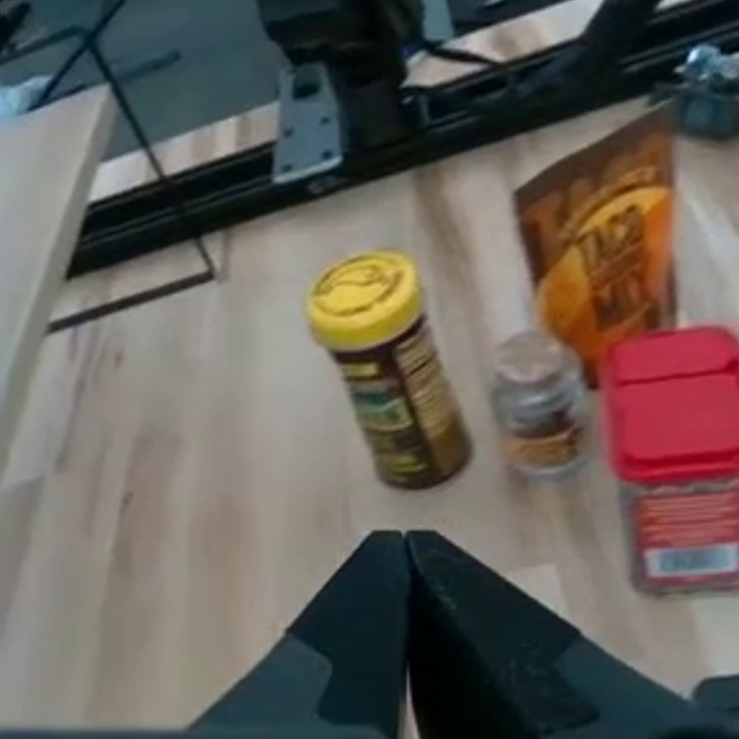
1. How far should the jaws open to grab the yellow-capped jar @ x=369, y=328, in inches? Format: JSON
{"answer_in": 1.6}
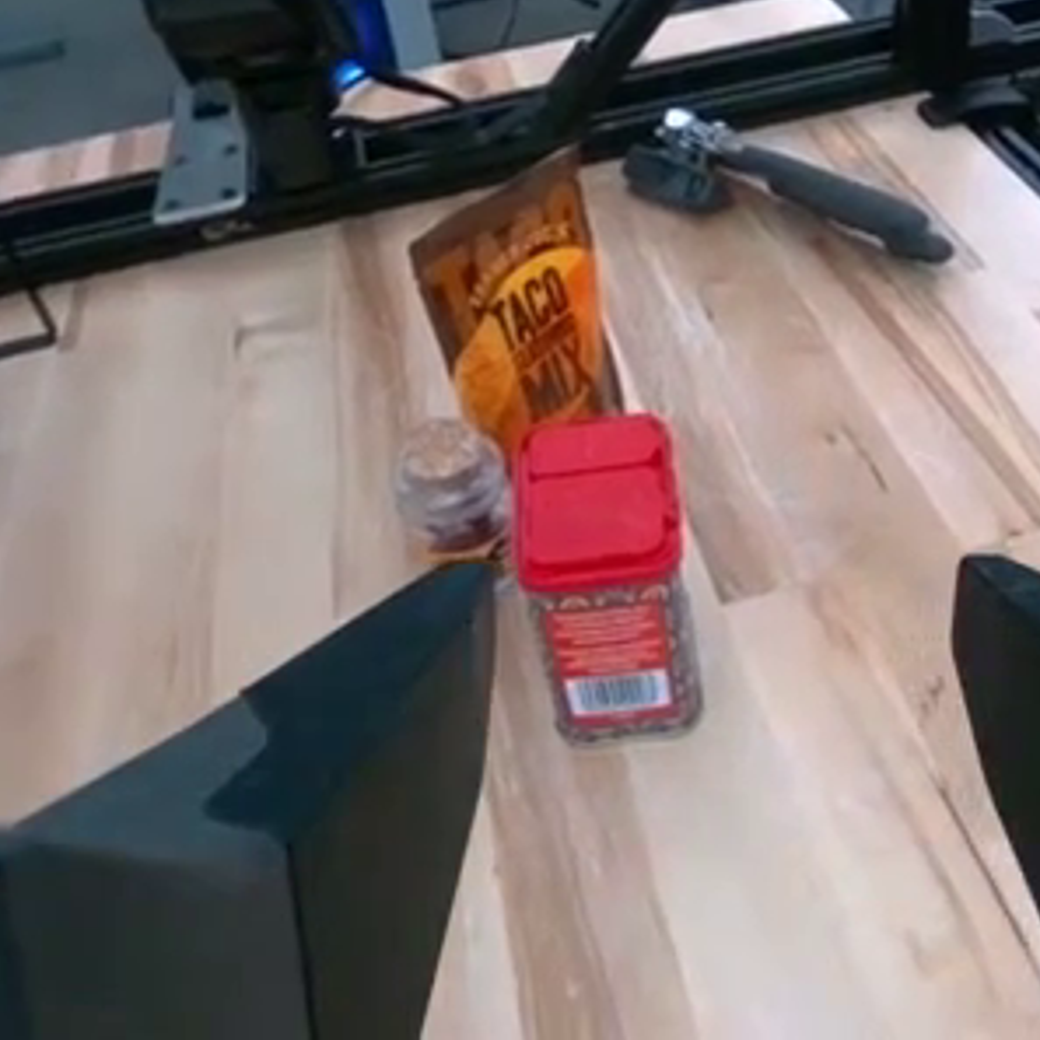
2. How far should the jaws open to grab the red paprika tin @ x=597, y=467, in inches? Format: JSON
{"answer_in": 1.7}
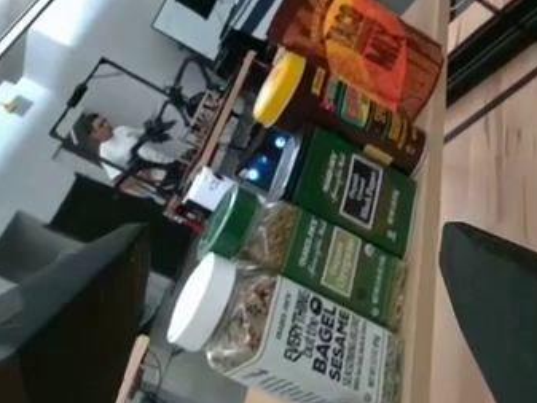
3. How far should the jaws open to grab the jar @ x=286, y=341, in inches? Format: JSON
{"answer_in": 2.0}
